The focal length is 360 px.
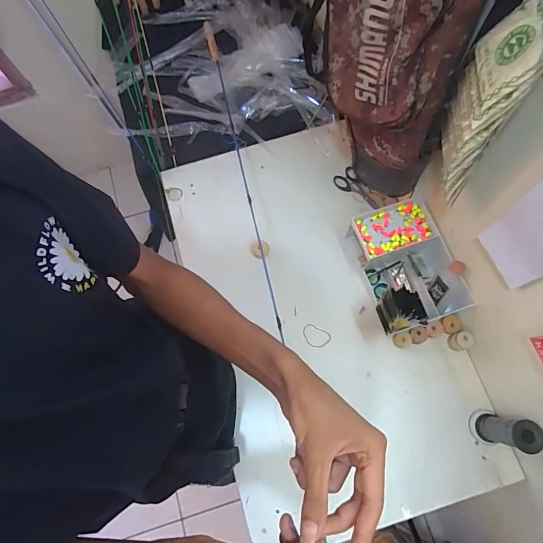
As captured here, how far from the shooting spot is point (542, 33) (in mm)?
349

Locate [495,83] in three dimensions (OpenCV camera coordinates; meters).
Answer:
(0.234, -0.196, 0.378)

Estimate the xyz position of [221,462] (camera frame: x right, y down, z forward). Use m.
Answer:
(-0.074, 0.285, 0.540)

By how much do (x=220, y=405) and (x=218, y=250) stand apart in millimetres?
367

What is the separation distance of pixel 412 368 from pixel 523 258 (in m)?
0.299

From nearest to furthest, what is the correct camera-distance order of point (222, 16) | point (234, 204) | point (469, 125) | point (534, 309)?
point (469, 125) → point (534, 309) → point (234, 204) → point (222, 16)

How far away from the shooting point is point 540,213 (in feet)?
1.402

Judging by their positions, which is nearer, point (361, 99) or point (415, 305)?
point (361, 99)

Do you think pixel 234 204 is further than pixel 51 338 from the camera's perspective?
Yes

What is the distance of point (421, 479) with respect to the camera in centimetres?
65.5

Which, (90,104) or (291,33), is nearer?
(291,33)

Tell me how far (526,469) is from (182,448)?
1.949 ft

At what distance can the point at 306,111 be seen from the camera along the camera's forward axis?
82.2 cm

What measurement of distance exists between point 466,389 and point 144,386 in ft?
1.956

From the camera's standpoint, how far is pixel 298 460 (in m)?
0.321

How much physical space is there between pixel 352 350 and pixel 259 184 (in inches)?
16.43

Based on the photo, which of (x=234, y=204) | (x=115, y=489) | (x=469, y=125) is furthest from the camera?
(x=234, y=204)

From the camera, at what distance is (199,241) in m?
0.803

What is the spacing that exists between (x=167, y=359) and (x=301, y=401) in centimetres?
19.3

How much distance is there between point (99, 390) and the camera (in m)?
0.304

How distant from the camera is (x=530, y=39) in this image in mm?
361

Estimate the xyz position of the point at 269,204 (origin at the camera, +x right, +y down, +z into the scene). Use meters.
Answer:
(-0.005, -0.151, 0.813)

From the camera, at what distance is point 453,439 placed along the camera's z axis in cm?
66.6
